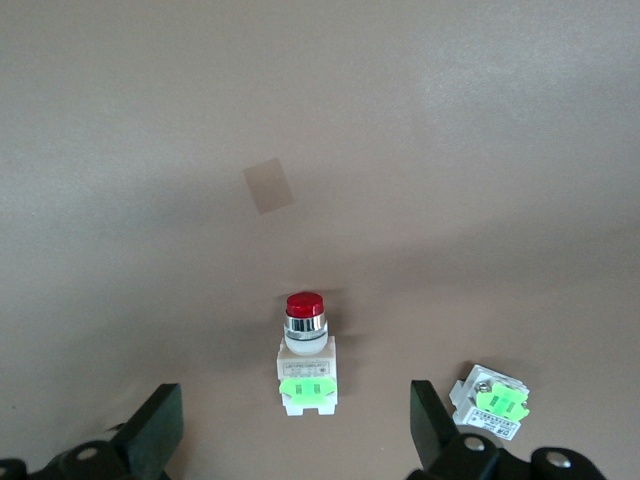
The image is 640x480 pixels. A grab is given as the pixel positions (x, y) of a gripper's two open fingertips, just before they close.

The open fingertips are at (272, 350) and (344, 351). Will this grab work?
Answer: Yes

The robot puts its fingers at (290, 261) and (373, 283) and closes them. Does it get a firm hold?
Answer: No

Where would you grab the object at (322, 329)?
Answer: [[264, 352], [350, 350]]

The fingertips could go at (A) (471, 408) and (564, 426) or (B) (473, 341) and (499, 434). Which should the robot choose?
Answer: B

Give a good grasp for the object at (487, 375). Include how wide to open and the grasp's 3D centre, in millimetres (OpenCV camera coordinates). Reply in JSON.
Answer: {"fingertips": [[435, 384], [533, 397]], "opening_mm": 70, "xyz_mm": [113, 103, 269]}

